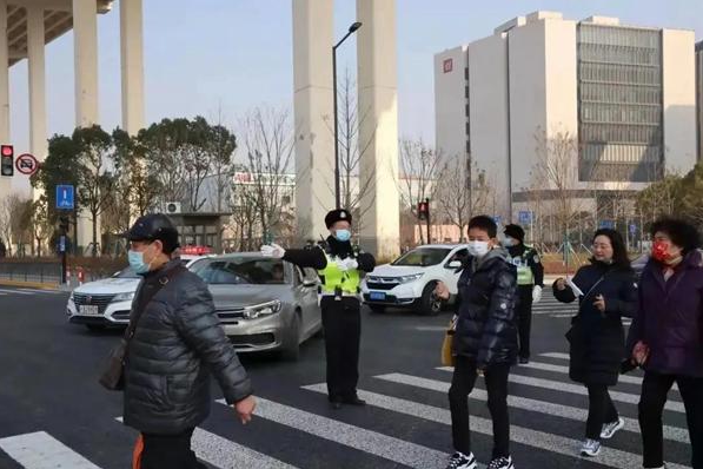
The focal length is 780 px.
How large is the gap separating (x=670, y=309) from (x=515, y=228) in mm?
5163

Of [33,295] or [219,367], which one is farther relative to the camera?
[33,295]

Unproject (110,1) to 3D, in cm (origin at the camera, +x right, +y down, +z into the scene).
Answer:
(-1902, -1832, 6105)

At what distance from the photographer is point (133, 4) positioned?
166 ft

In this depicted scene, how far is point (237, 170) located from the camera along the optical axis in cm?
3715

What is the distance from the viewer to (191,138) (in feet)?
124

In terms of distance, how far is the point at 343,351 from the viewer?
24.9 feet

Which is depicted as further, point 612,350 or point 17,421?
point 17,421

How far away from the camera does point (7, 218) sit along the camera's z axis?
67.3 meters

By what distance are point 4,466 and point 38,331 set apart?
30.3 ft

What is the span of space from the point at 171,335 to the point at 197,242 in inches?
964

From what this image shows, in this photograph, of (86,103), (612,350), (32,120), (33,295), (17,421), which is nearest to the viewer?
(612,350)

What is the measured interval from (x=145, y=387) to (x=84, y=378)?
6432 mm

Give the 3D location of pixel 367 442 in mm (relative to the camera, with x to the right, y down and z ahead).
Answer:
(134, 1685, 6285)

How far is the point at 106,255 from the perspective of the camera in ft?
131

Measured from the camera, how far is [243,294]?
33.3 feet

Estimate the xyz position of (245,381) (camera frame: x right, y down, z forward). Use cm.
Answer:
(-50, 69, 362)

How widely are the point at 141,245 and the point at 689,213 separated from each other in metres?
59.8

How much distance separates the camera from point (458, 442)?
5.25 m

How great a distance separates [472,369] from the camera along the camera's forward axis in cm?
515

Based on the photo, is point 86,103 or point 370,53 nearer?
point 370,53

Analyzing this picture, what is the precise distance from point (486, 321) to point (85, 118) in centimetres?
4739

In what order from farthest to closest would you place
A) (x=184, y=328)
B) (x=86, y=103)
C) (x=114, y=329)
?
(x=86, y=103) > (x=114, y=329) > (x=184, y=328)
